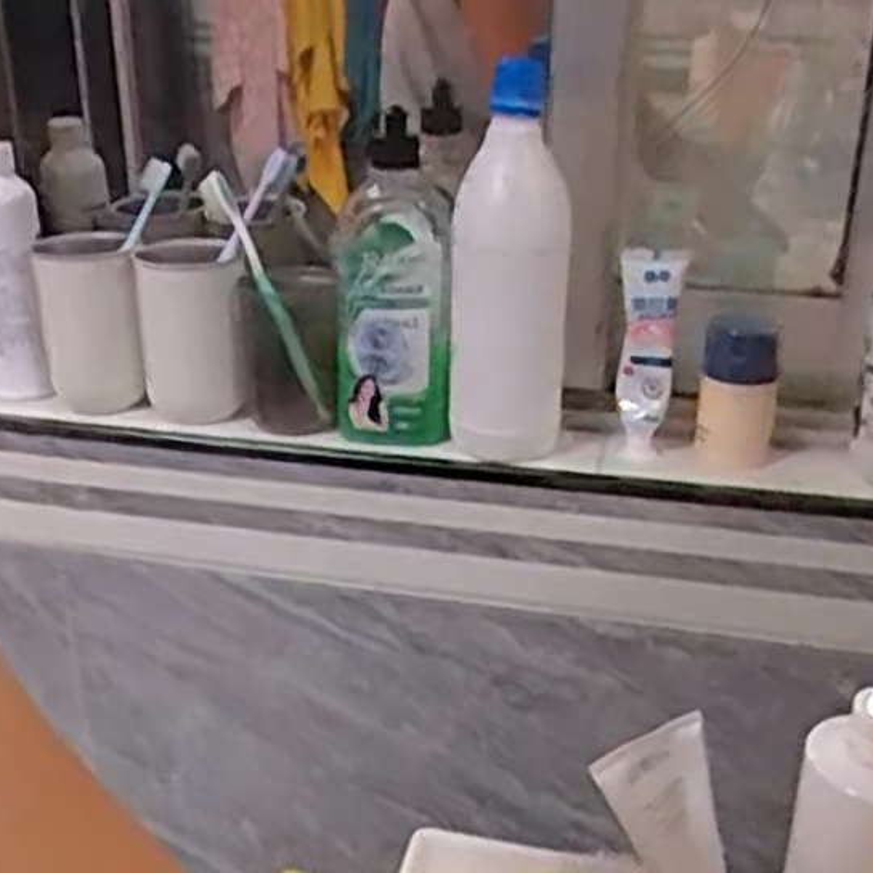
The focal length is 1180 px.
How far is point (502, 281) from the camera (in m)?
0.733
